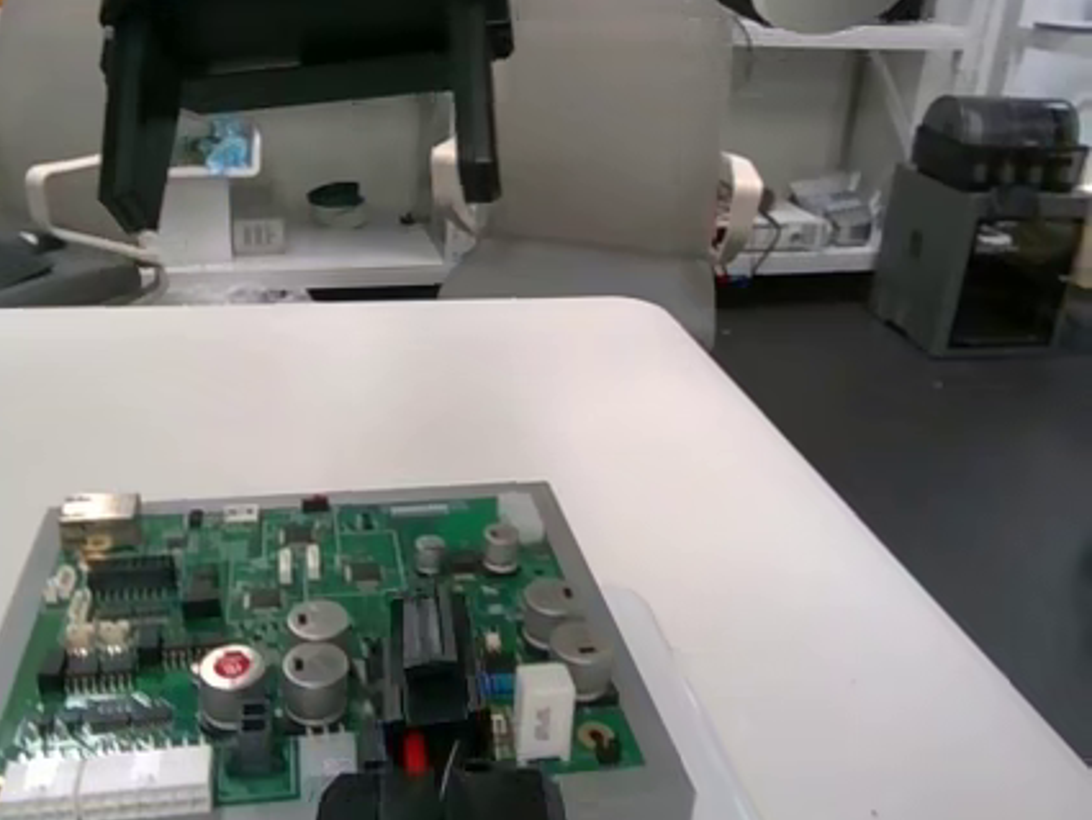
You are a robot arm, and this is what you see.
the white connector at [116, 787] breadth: 1.6 cm
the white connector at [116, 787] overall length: 3.1 cm
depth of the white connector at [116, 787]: 24.4 cm
